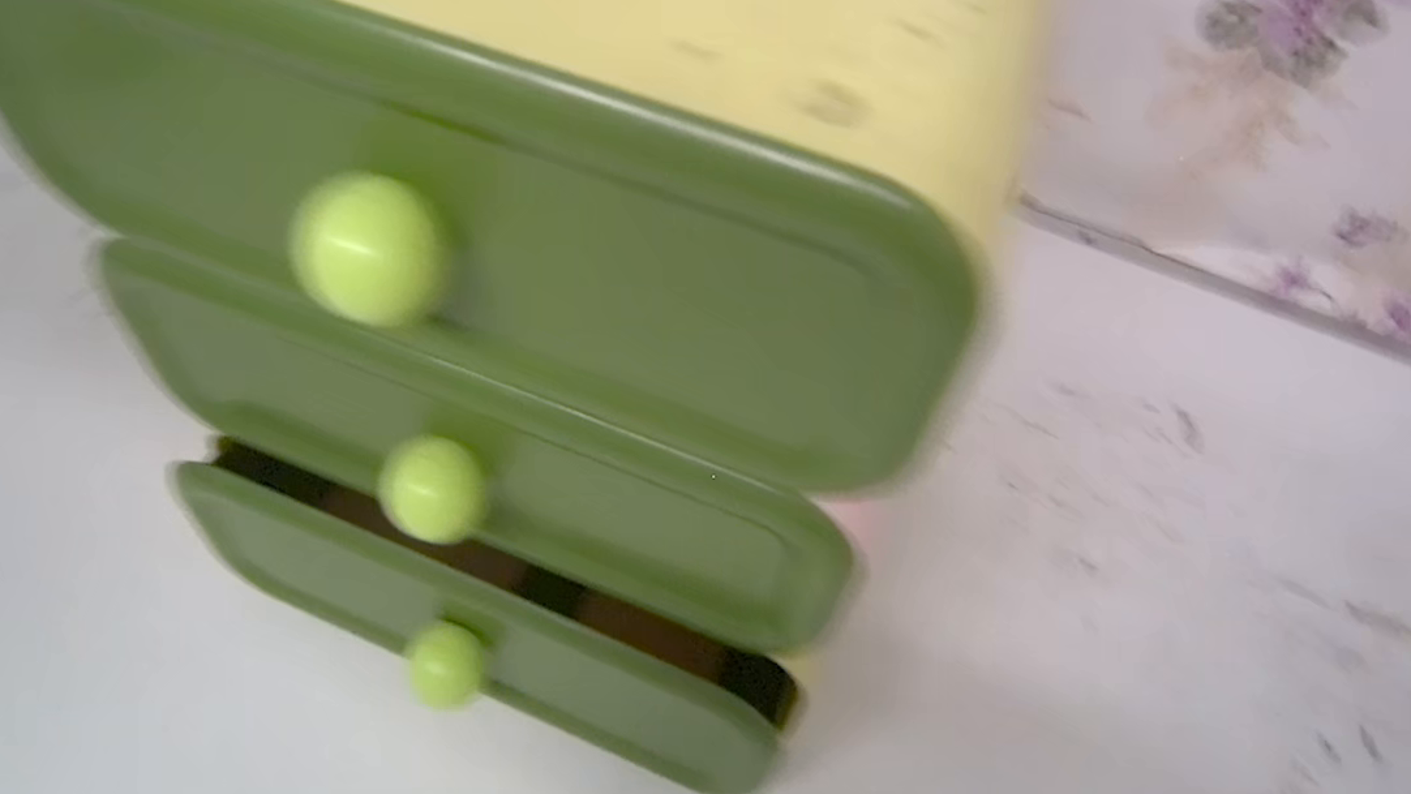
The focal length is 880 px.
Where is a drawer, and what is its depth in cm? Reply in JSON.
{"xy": [719, 550], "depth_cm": 20.6}
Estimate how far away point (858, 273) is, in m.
0.14
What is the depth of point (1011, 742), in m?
0.30
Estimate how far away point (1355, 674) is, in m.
0.33
